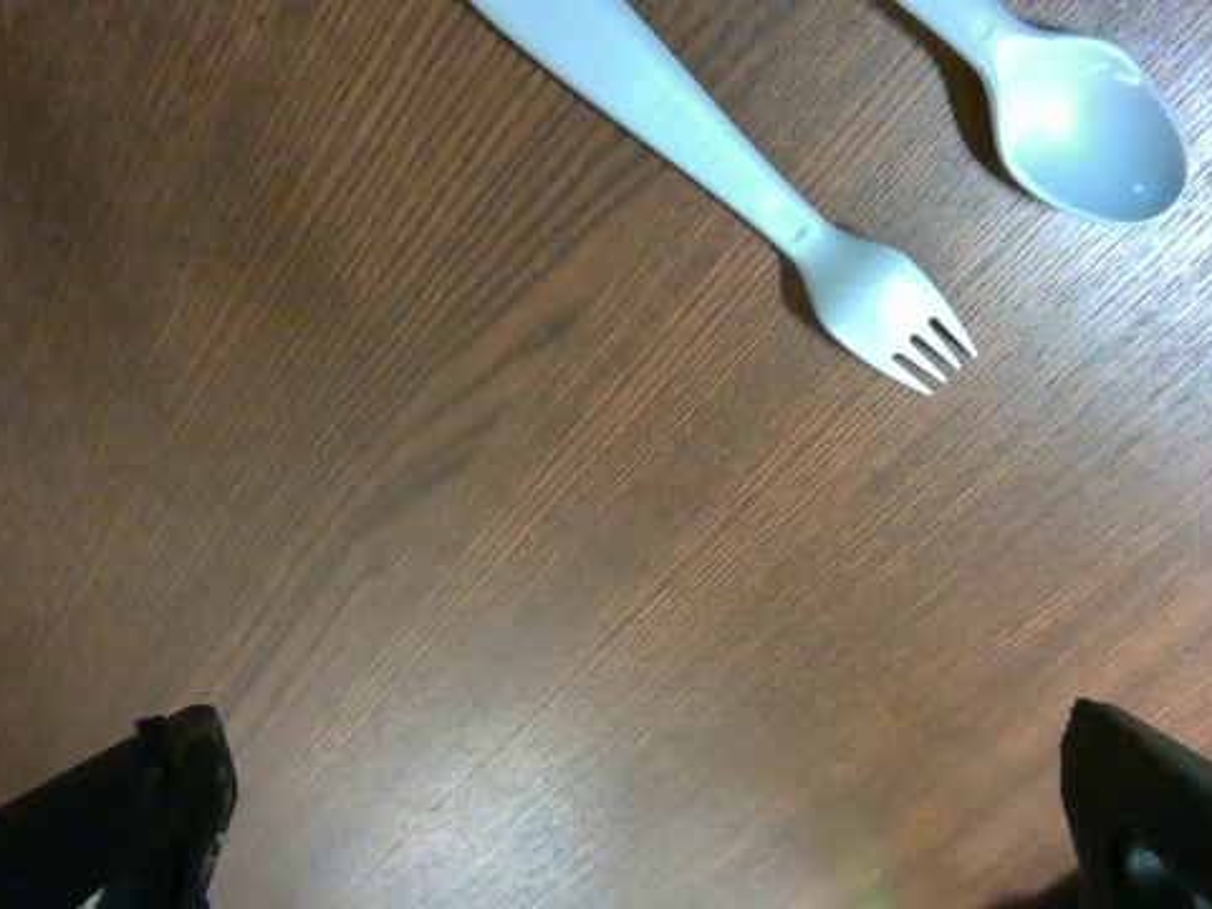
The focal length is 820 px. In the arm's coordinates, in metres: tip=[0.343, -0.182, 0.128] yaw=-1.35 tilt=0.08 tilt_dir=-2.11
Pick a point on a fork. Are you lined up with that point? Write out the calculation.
Fork: at (882, 311)
Where the gripper would land: (599, 343)
Gap right in the image: about 0.069 m
Gap up in the image: about 0.012 m
Image right, in the arm's axes = (cos(yaw), sin(yaw)) = (cos(-1.35), sin(-1.35)) = (0.219, -0.976)
Image up, in the arm's axes = (-sin(yaw), cos(yaw)) = (0.976, 0.219)
Move = gap right * image right + gap up * image up = 0.069 * (0.219, -0.976) + 0.012 * (0.976, 0.219) = (0.027, -0.065) m
Target = tip + move = (0.343, -0.182) + (0.027, -0.065) = (0.370, -0.247) m
Length of the move = sqrt(0.027^2 + (-0.065)^2) = 0.070 m
Lined up (within 0.02 m)? 0.070 >= 0.02, so no
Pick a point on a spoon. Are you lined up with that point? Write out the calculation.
Spoon: at (1084, 124)
Where the gripper would land: (599, 343)
Gap right in the image: about 0.111 m
Gap up in the image: about 0.056 m
Image right, in the arm's axes = (cos(yaw), sin(yaw)) = (cos(-1.35), sin(-1.35)) = (0.219, -0.976)
Image up, in the arm's axes = (-sin(yaw), cos(yaw)) = (0.976, 0.219)
Move = gap right * image right + gap up * image up = 0.111 * (0.219, -0.976) + 0.056 * (0.976, 0.219) = (0.079, -0.096) m
Target = tip + move = (0.343, -0.182) + (0.079, -0.096) = (0.422, -0.278) m
Length of the move = sqrt(0.079^2 + (-0.096)^2) = 0.124 m
Lined up (within 0.02 m)? 0.124 >= 0.02, so no
